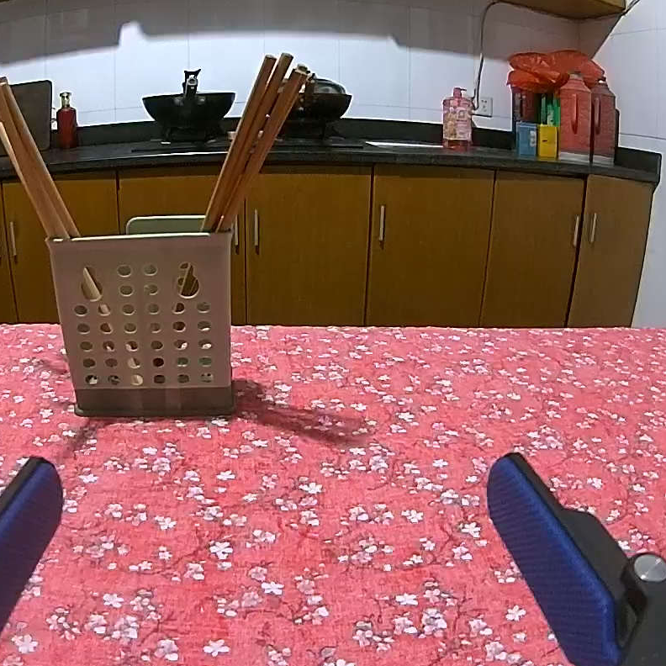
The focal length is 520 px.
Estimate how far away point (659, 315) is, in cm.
161.0
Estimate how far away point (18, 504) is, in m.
0.086
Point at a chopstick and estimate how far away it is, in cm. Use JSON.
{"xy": [299, 76], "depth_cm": 29.0}
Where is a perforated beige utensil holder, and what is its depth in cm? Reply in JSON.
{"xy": [145, 299], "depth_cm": 36.3}
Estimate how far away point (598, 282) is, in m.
1.702
